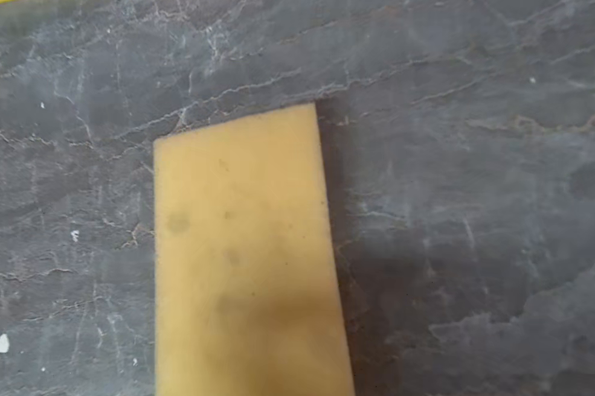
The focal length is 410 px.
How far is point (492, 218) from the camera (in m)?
0.147
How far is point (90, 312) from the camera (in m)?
0.185
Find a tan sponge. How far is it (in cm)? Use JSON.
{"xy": [249, 285], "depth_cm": 14.3}
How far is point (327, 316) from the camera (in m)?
0.133
